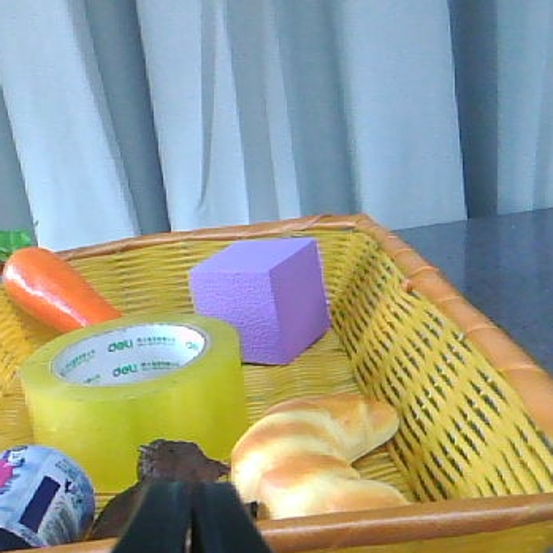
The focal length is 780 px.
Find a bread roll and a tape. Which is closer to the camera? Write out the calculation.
Bread roll: at (293, 458), depth ≈ 27.5 cm
Tape: at (146, 363), depth ≈ 42.5 cm
Depths: 27.5 < 42.5
Closer: bread roll
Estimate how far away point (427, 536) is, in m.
0.20
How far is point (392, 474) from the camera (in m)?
0.34
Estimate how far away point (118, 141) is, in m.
0.72
